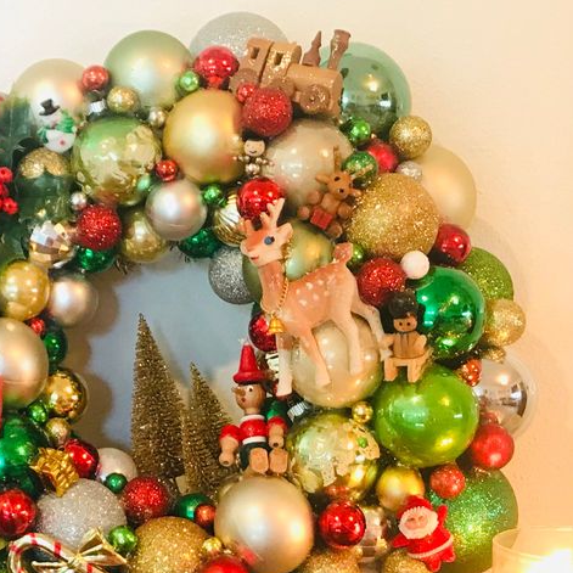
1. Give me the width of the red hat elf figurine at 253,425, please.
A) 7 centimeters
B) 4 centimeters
B)
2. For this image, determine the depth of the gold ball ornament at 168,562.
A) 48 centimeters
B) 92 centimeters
B)
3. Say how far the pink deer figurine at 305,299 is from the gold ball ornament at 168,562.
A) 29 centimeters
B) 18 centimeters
B)
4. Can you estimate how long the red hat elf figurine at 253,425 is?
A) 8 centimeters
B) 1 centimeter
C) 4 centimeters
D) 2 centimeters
A)
